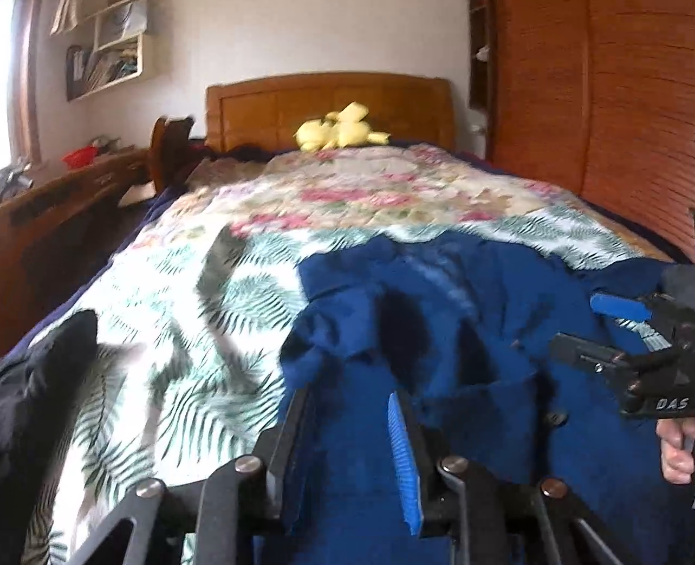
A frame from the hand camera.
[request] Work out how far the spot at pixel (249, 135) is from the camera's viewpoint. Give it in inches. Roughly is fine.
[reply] 66 inches
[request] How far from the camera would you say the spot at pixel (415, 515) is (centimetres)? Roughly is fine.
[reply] 6 centimetres
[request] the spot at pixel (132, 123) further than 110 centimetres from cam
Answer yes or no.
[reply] yes
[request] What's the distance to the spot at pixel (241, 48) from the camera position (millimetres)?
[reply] 1530 millimetres
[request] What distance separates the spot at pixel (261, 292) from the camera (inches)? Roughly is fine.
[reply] 19 inches
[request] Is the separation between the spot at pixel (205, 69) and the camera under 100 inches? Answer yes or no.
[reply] yes
